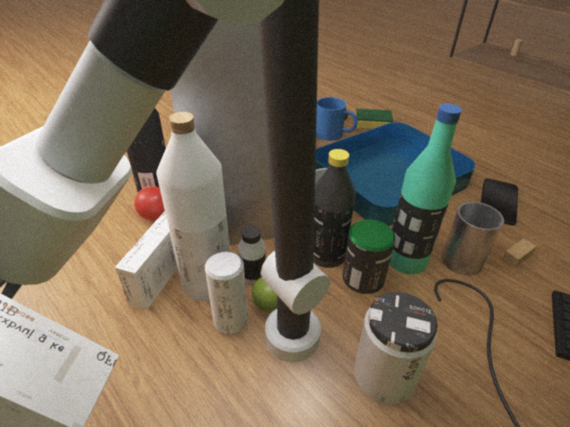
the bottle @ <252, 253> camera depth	67 cm
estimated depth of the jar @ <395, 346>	48 cm
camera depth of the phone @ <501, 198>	90 cm
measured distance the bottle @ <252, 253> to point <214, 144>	18 cm
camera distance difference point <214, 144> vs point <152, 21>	46 cm
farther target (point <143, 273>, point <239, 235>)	point <239, 235>
